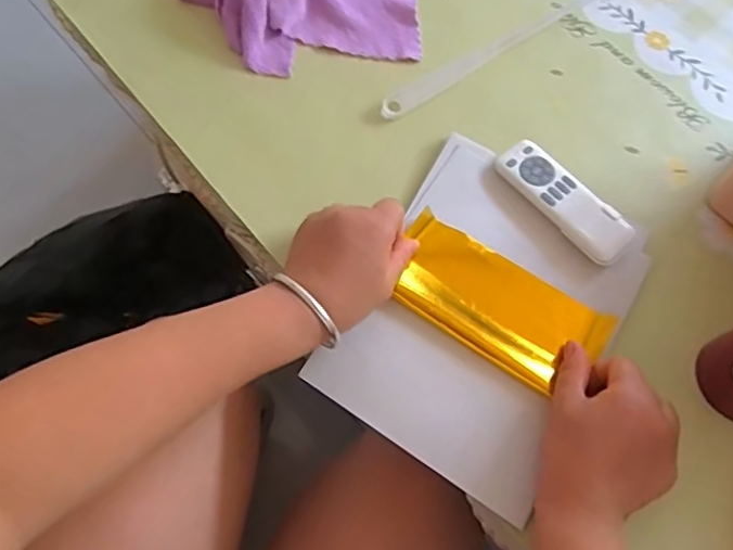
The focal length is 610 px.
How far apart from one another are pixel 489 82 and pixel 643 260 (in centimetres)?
21.9

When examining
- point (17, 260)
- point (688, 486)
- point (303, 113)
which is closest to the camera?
point (688, 486)

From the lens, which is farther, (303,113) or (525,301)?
(303,113)

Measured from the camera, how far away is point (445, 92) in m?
0.569

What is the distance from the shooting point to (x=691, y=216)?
535 mm

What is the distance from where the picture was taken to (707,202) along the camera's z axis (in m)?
0.537

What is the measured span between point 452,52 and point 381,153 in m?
0.140

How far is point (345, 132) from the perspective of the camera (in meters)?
0.555

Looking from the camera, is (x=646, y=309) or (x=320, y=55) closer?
(x=646, y=309)

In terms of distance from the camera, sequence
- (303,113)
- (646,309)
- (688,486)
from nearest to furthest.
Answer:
(688,486)
(646,309)
(303,113)

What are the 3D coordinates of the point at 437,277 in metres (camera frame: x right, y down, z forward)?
(0.058, 0.001, 0.503)

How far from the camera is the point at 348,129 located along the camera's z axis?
556 mm

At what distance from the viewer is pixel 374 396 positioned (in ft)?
1.497

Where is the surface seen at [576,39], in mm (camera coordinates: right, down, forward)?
(217, -243, 611)

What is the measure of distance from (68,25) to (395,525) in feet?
1.888

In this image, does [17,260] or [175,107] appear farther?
[17,260]

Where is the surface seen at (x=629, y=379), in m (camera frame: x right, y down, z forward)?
(0.179, 0.070, 0.422)

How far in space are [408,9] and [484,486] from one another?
17.84 inches

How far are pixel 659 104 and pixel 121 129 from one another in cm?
86.9

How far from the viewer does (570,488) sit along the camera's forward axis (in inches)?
15.48

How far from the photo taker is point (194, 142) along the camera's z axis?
0.564 metres

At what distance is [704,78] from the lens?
597mm

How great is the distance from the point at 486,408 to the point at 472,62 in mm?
336
